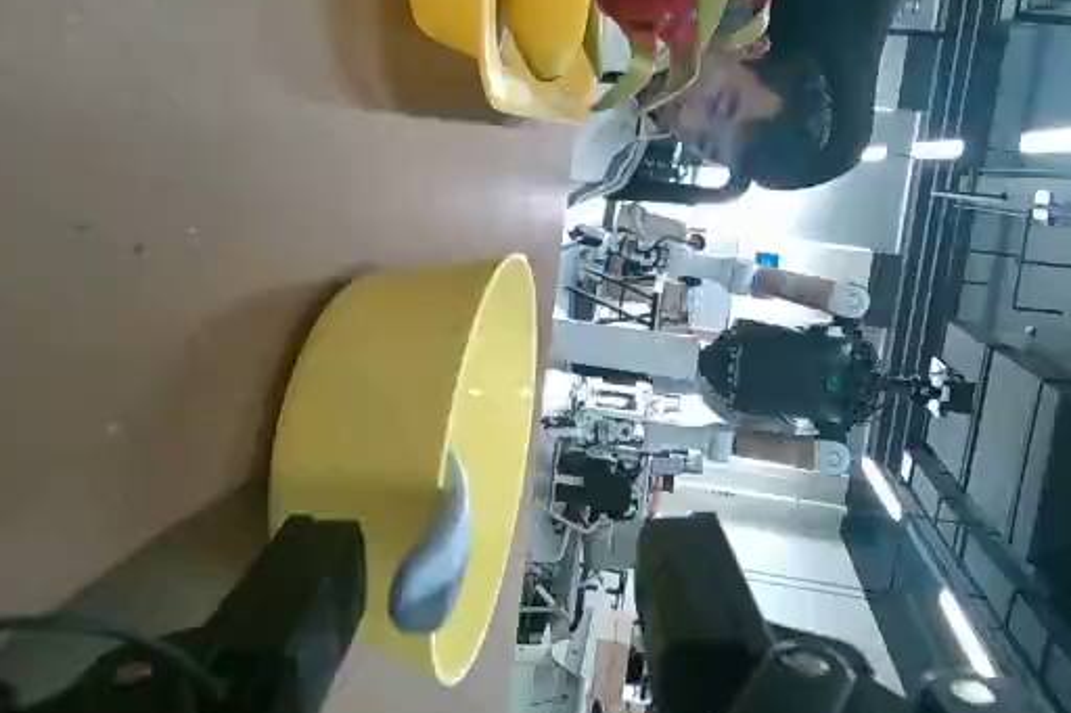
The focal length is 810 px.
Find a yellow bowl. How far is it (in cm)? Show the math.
Location: (415, 364)
Opposite edges: (373, 642), (426, 267)
Apparent size = sqrt((426 - 373)^2 + (642 - 267)^2) = 379 px
Actual size: about 9.4 cm
Depth = focal length * actual size / apparent size = 810 * 9.4 / 379 = 20.1 cm
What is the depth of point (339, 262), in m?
0.225
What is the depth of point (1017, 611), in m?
5.072
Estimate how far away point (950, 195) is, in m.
6.058
